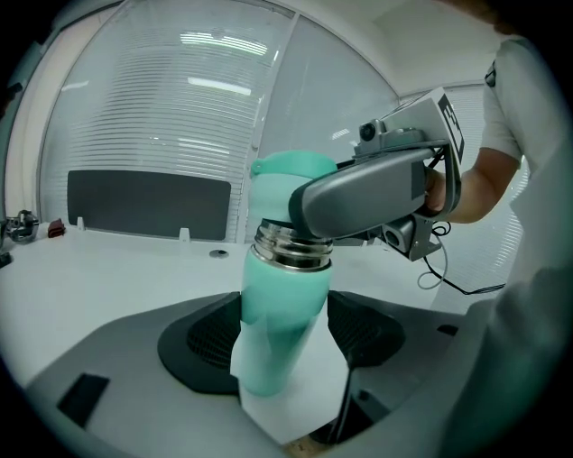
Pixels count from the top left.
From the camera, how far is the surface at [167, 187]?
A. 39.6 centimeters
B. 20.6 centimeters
A
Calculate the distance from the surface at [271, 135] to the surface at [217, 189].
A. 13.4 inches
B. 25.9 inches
A
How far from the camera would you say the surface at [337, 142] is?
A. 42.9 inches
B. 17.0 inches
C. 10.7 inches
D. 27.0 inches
D
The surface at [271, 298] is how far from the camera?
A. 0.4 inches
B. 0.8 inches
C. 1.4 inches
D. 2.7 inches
D
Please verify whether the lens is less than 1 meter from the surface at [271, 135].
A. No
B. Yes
B
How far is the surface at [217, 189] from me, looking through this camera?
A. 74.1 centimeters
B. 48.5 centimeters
B
